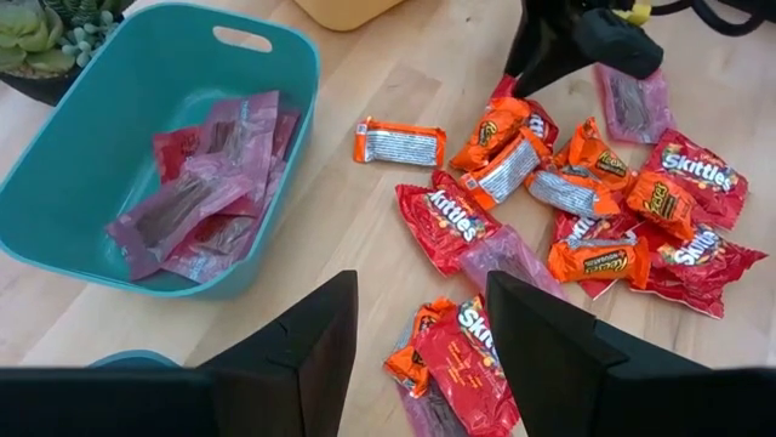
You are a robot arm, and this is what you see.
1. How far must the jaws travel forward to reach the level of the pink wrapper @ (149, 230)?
Roughly 169 mm.
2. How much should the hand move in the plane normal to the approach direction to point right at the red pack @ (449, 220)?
The in-plane displacement from the gripper axis to the red pack @ (449, 220) amounts to 34 mm right and 48 mm down.
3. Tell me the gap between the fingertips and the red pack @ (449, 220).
The fingertips are 202 mm from the red pack @ (449, 220).
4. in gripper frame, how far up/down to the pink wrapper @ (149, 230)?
The up/down offset of the pink wrapper @ (149, 230) from the tool axis, in gripper coordinates, is 48 mm down.
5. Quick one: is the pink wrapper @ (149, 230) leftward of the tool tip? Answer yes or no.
yes
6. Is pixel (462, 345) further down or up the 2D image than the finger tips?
In the 2D image, pixel (462, 345) appears further down.
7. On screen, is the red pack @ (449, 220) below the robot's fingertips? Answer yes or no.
No.
